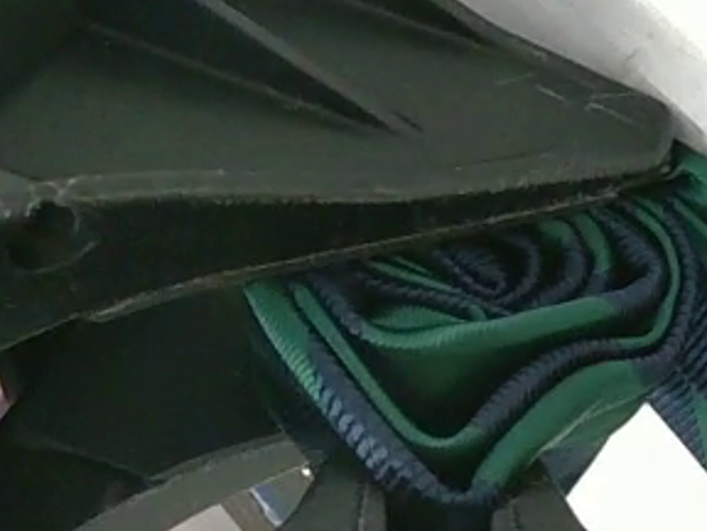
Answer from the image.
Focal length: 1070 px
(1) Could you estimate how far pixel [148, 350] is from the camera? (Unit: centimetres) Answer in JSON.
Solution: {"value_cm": 16.3}
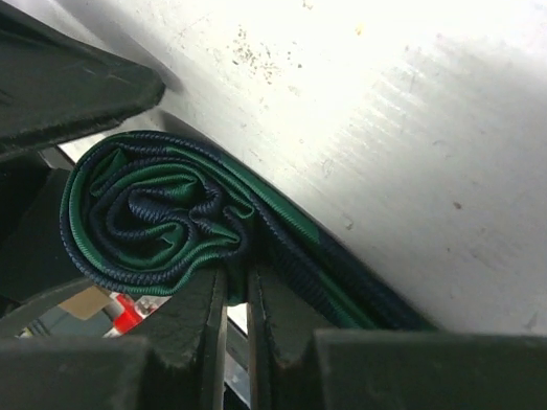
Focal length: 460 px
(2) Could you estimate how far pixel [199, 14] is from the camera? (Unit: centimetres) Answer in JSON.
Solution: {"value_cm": 8.8}
